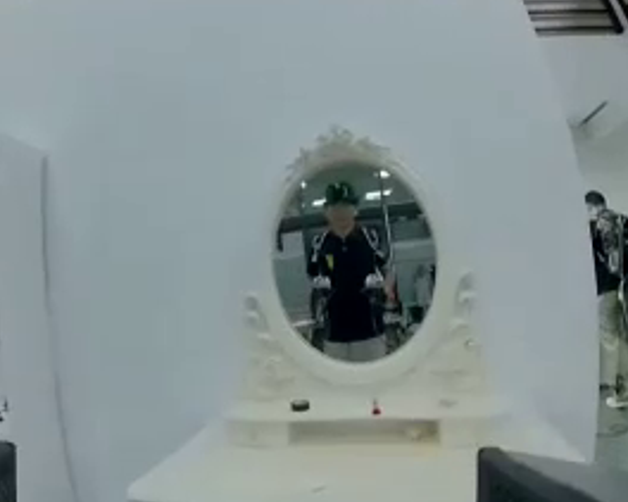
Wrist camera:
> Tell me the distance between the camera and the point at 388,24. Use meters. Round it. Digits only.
1.08
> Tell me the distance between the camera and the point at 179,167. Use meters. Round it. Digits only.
1.16
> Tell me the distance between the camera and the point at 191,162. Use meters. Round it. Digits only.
1.16
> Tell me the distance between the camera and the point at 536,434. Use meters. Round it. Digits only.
0.80
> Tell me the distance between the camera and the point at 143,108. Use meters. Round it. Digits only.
1.21
